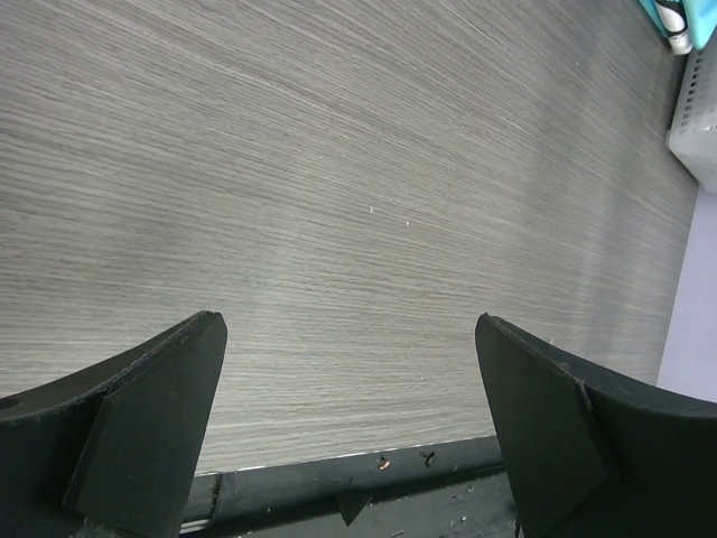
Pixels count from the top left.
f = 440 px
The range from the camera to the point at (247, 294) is 10 inches.
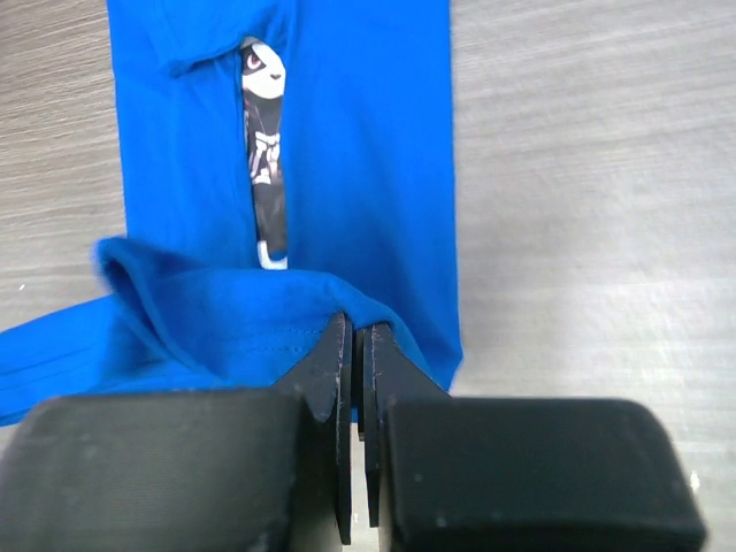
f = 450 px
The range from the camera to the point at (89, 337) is 8 inches.
